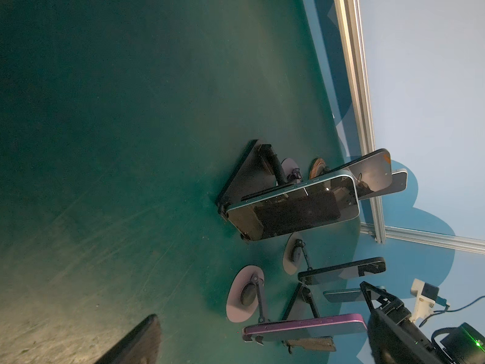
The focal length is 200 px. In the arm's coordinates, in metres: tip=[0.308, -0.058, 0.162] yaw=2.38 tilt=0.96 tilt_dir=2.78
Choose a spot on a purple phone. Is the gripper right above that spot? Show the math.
Purple phone: at (348, 323)
Where the gripper would land: (127, 249)
Error right in the image ~ 0.153 m
Error up in the image ~ -0.089 m
Image right, in the arm's axes = (cos(yaw), sin(yaw)) = (cos(2.38), sin(2.38)) = (-0.724, 0.690)
Image up, in the arm's axes = (-sin(yaw), cos(yaw)) = (-0.690, -0.724)
Move = error right * image right + error up * image up = 0.153 * (-0.724, 0.690) + (-0.089) * (-0.690, -0.724) = (-0.049, 0.170) m
New position = tip + move = (0.308, -0.058) + (-0.049, 0.170) = (0.259, 0.112) m
Length of the move = sqrt((-0.049)**2 + 0.170**2) = 0.177 m
Lined up (within 0.02 m)? 0.177 >= 0.02, so no
